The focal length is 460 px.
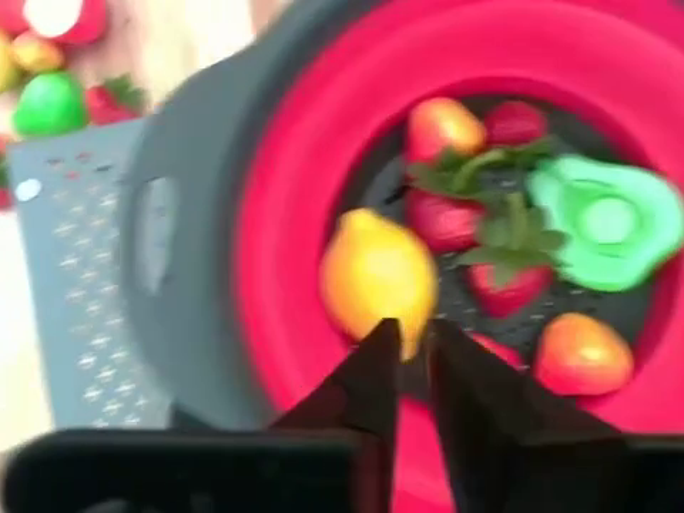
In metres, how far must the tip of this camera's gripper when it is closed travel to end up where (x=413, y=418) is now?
0.064

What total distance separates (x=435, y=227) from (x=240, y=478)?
0.150 meters

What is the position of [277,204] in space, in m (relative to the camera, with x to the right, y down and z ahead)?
(-0.022, -0.018, 0.161)

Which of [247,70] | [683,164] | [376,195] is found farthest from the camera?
[376,195]

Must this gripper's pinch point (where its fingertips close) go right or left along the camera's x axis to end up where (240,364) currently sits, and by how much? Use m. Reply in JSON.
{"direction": "left", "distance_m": 0.047}

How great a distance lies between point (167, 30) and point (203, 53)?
34 millimetres

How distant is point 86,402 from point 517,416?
0.227 metres

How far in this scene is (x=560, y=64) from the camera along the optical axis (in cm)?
16.6

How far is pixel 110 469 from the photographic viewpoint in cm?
3.6

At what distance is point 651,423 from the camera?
0.510 feet

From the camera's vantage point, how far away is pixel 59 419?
22.9cm

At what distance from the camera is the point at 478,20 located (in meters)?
0.156

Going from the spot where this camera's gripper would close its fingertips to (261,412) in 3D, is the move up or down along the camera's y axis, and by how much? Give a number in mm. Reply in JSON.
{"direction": "down", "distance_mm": 27}

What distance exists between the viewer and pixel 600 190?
0.571ft

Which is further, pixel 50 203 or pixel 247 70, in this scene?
pixel 50 203

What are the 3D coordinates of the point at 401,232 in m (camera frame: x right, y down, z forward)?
(0.023, -0.009, 0.174)

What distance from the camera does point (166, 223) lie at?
139 mm

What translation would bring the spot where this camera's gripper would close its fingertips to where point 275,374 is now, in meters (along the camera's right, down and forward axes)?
(-0.038, 0.018, 0.039)

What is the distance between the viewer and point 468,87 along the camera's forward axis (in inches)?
7.13

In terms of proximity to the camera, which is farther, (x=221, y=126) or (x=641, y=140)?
(x=641, y=140)

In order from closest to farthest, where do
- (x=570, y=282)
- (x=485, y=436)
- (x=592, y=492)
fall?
(x=592, y=492), (x=485, y=436), (x=570, y=282)

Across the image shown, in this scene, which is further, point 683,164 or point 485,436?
point 683,164

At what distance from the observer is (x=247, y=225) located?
148 millimetres

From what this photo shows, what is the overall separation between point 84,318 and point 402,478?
0.561 ft

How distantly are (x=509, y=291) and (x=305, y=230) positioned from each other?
3.21 inches

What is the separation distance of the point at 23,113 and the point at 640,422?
43.8 cm

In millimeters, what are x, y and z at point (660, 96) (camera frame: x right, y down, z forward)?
(112, -57, 155)
